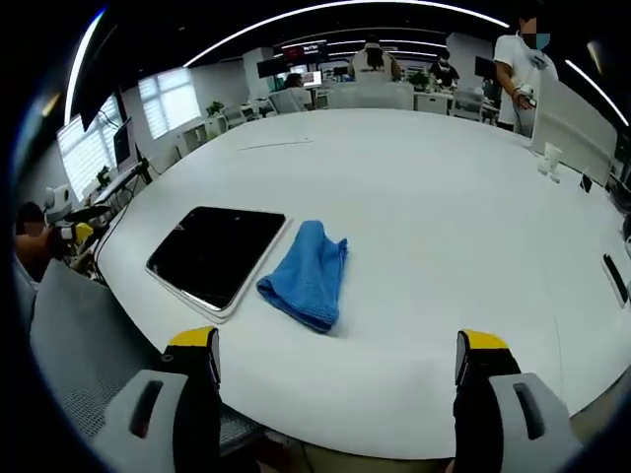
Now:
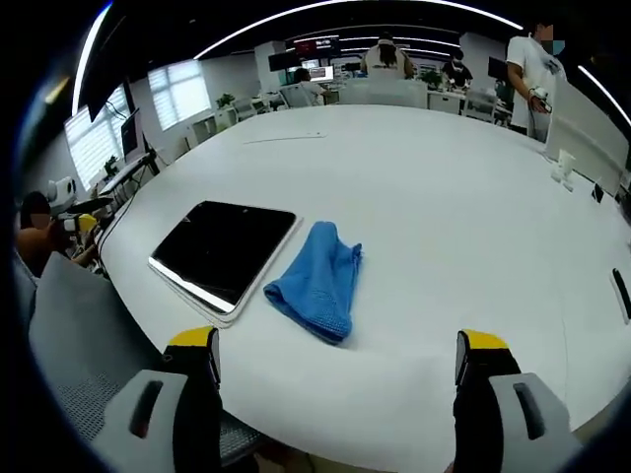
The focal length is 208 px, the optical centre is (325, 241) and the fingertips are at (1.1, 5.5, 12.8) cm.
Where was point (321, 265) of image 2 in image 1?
[309, 260]
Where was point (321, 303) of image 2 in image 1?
[310, 293]
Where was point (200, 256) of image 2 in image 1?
[194, 261]
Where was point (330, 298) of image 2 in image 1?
[318, 288]
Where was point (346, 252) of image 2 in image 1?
[332, 248]
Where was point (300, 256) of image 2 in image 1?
[290, 253]
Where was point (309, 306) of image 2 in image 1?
[298, 296]
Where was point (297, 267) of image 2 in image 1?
[287, 263]
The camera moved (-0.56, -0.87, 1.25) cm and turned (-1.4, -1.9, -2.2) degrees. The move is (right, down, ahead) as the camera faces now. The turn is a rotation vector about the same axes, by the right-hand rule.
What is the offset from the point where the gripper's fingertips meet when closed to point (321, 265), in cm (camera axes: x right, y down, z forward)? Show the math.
In image 1: (309, 260)
Lens distortion: small
Without the rotation = (309, 260) rotated by (1.4, 1.9, 2.2) degrees = (315, 254)
Disparity in y = 254 - 265 = -11 px
Pixels from centre = 254 - 241 = 13 px
Depth = (focal length * move down - pixels from centre * move ahead) / disparity = (208 * (-0.87) - 13 * 1.25) / (-11) = (-180.96 - 16.25) / (-11) = -197.21 / (-11) = 17.9 cm
Right of the camera = (x - centre x) * depth / focal length = (321 - 325) * 17.9 / 208 = -0.3 cm
Down from the camera = (y - centre y) * depth / focal length = (265 - 241) * 17.9 / 208 = 2.1 cm
From the fingertips = (right, down, depth) - fingertips = (-0.3, 2.1, 17.9) - (1.1, 5.5, 12.8) = (-1.4, -3.4, 5.1) cm
Between the fingers? no
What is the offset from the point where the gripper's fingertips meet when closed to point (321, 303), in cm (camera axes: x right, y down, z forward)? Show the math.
In image 1: (310, 293)
Lens distortion: small
Without the rotation = (310, 293) rotated by (1.4, 1.9, 2.2) degrees = (315, 287)
Disparity in y = 287 - 303 = -16 px
Pixels from centre = 287 - 241 = 46 px
Depth = (focal length * move down - pixels from centre * move ahead) / disparity = (208 * (-0.87) - 46 * 1.25) / (-16) = (-180.96 - 57.5) / (-16) = -238.46 / (-16) = 14.9 cm
Right of the camera: about -0.3 cm
Down from the camera: about 4.6 cm
From the fingertips = (right, down, depth) - fingertips = (-0.3, 4.6, 14.9) - (1.1, 5.5, 12.8) = (-1.4, -0.9, 2.1) cm
Between the fingers? no
